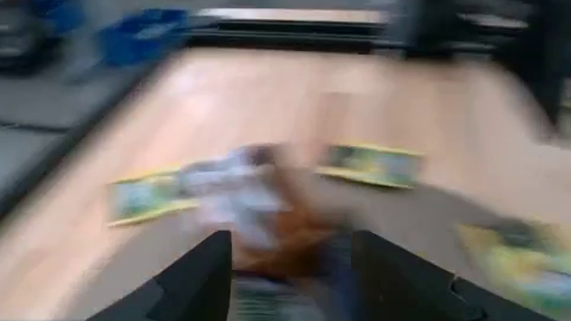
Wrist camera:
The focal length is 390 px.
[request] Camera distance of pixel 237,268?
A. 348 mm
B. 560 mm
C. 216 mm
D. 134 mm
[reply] C
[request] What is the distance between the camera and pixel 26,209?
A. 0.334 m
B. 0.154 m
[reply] A
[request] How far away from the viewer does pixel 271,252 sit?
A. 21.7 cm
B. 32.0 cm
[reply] A
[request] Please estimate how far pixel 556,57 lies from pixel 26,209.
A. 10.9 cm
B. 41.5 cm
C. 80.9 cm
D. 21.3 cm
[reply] B
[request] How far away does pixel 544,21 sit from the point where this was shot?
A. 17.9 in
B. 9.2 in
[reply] B
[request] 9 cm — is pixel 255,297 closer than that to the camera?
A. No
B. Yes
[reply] A
